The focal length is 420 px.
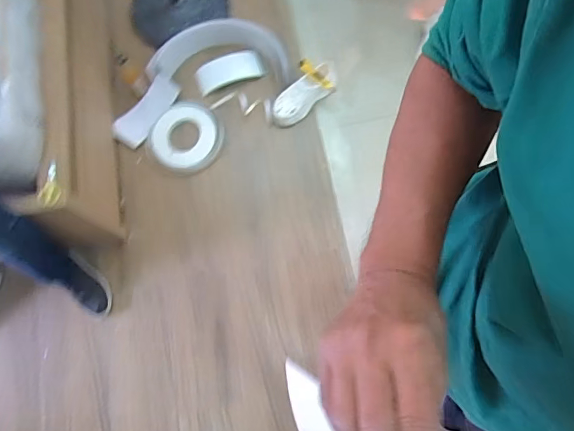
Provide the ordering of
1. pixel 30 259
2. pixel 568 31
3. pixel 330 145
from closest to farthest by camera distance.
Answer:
pixel 568 31, pixel 30 259, pixel 330 145

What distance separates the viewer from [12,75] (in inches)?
40.37

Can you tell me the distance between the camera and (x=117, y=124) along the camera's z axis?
56.17 inches

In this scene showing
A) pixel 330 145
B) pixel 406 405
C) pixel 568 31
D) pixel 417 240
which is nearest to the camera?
pixel 568 31

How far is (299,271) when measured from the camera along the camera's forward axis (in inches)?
52.86

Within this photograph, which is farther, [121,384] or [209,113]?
[209,113]

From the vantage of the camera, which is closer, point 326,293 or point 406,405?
point 406,405

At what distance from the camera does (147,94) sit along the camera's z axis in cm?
142.3

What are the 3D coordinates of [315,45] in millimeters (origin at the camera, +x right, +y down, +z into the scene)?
(111, -655, 1632)

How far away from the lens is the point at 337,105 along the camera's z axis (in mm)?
1419

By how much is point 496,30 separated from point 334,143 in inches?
45.97

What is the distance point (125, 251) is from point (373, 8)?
49.84 inches

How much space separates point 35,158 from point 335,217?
865 mm

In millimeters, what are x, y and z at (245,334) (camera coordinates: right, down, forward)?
(-127, 365, 1301)

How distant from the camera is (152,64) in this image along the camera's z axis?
1430 millimetres

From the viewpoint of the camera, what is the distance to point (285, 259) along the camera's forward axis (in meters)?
1.349

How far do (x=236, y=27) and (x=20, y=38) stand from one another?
0.666 metres

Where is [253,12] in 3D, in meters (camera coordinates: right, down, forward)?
(-0.129, -0.780, 1.629)

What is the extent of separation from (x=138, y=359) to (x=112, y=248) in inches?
13.64

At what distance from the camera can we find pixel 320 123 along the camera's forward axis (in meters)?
1.422

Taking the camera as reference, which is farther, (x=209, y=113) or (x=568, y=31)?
(x=209, y=113)

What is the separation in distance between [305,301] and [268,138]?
0.578m

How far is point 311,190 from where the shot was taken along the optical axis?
4.669 ft
